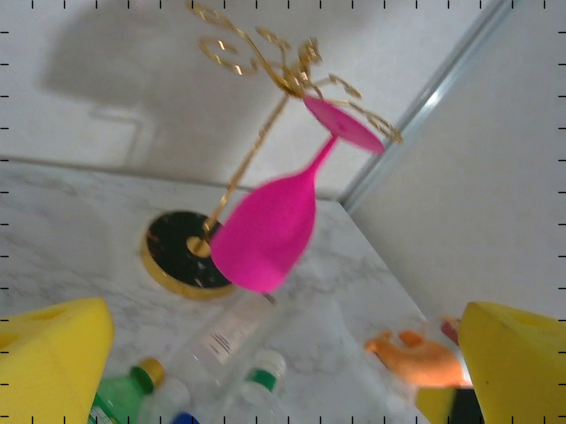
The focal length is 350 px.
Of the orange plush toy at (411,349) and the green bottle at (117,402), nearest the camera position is the green bottle.
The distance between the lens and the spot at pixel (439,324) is 59.2 centimeters.
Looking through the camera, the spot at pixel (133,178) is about 57.2 centimeters away.
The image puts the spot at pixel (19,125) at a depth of 45.1 centimeters.
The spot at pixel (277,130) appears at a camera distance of 65.8 centimeters.
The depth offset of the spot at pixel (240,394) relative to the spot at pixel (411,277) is -41.4 centimeters.
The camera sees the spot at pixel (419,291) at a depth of 77.9 centimeters.
